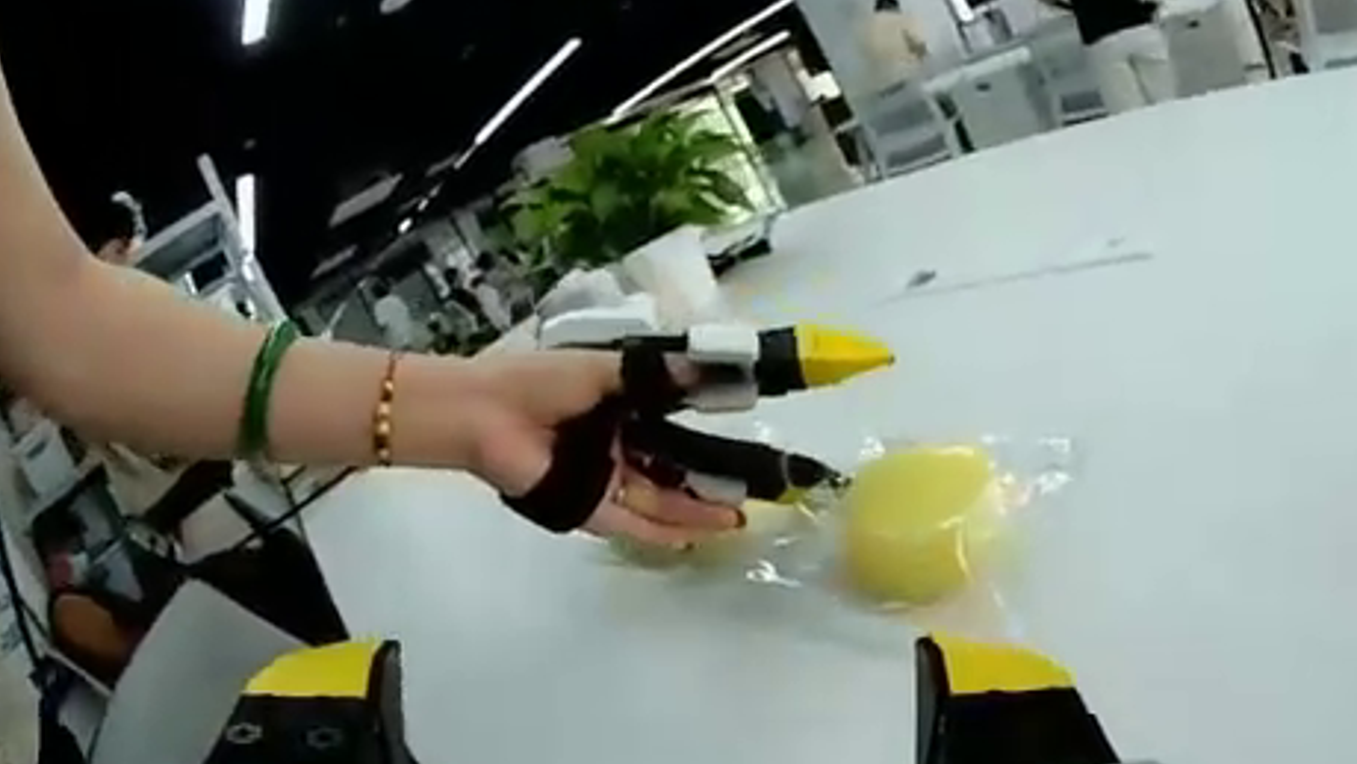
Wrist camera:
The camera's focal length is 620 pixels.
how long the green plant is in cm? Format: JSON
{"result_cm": 38.0}
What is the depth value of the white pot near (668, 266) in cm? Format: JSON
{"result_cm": 92.7}
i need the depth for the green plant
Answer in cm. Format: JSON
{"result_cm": 88.7}
